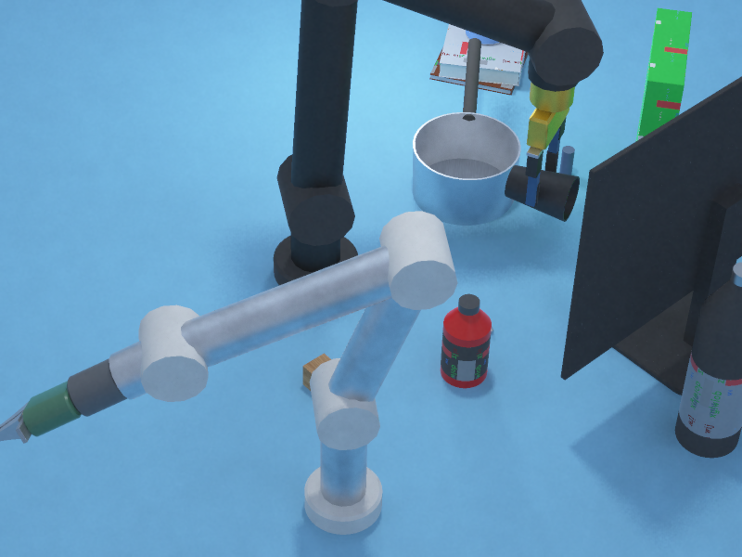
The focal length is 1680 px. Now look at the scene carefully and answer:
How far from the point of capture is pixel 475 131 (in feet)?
8.925

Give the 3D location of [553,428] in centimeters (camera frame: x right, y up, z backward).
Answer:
(25.4, -20.8, -233.8)

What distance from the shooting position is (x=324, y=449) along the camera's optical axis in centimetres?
212.8

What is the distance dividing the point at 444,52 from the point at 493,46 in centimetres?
8.8

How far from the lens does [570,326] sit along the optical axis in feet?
7.181

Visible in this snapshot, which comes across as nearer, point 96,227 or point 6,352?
point 6,352

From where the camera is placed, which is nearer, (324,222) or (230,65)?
(324,222)

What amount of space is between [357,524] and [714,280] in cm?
61.5

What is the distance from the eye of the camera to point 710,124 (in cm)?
215.2

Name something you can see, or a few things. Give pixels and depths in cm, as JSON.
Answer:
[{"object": "pot", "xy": [465, 157], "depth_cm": 275.8}, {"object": "cup", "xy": [550, 191], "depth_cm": 249.7}]

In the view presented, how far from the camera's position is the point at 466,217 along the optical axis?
263.4cm

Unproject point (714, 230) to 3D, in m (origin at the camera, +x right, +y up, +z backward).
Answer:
(0.469, 0.065, -2.294)

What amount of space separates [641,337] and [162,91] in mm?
956

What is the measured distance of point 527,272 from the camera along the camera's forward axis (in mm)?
2569

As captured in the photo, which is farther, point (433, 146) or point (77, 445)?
point (433, 146)

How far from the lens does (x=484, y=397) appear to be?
2378 millimetres

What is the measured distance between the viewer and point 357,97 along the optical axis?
2.882m

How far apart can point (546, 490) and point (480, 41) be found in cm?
87.4
